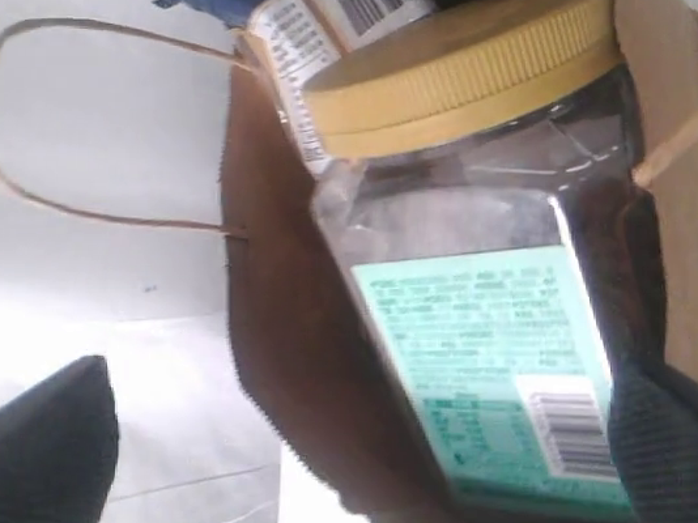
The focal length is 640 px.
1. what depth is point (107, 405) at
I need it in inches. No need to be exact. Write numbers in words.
five inches
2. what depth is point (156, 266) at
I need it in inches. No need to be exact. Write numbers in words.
twenty-three inches
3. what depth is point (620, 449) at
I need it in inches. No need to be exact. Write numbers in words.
five inches
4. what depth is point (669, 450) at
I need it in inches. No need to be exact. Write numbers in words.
four inches
